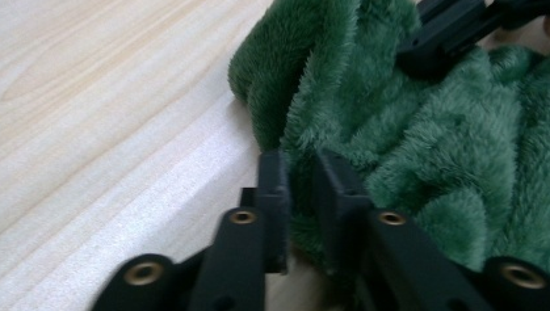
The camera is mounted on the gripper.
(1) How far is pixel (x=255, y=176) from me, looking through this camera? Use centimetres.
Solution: 12.8
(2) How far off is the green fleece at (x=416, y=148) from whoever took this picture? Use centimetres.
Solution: 8.9
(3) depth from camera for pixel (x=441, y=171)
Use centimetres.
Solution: 9.2
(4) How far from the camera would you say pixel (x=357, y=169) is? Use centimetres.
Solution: 9.9
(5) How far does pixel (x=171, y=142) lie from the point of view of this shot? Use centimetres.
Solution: 12.9
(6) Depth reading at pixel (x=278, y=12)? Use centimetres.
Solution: 9.5
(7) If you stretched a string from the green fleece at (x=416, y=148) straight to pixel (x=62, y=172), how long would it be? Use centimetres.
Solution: 13.8
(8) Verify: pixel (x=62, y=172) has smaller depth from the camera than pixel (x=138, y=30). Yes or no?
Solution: yes
